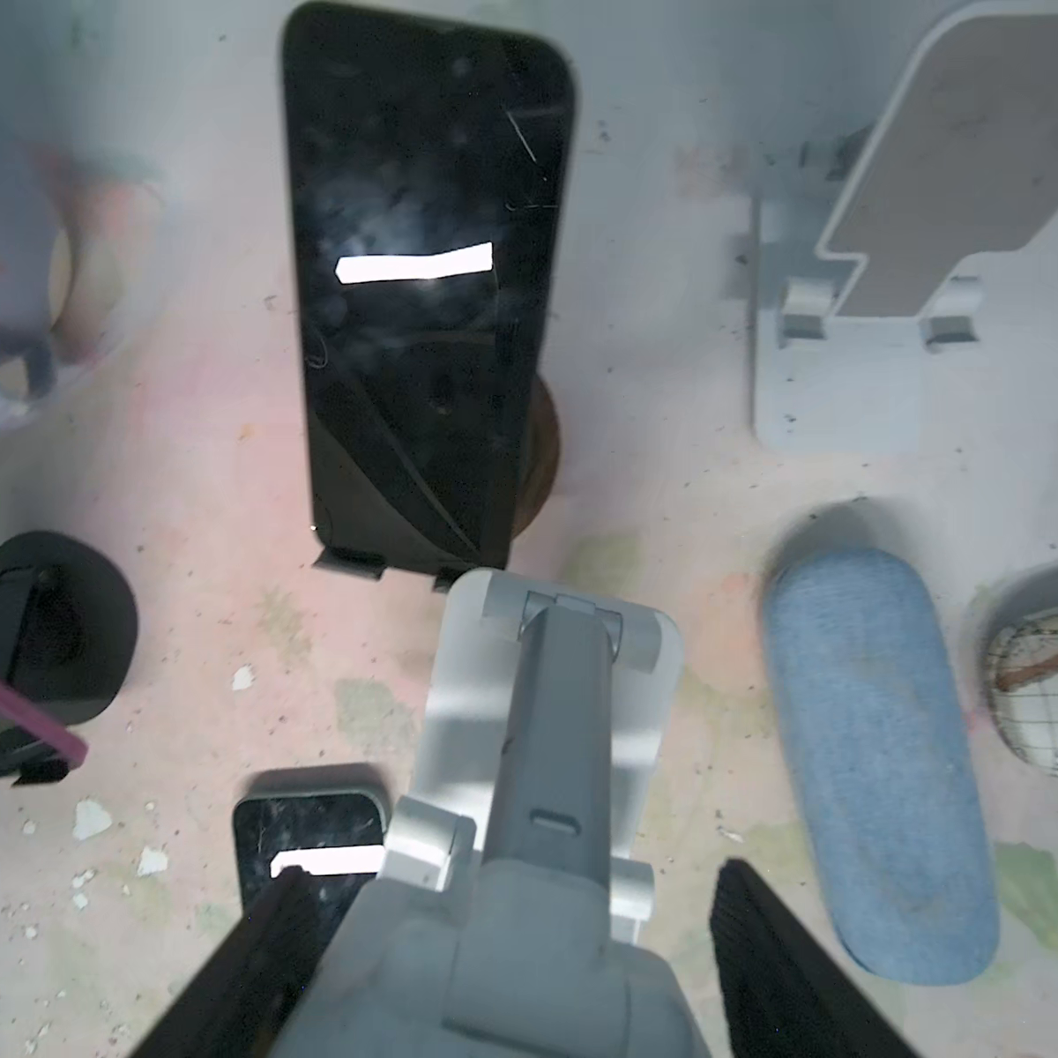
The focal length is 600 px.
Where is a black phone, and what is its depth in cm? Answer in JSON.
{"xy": [427, 112], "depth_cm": 14.2}
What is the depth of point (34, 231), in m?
0.230
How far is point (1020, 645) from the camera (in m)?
0.231
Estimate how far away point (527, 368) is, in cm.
17.3
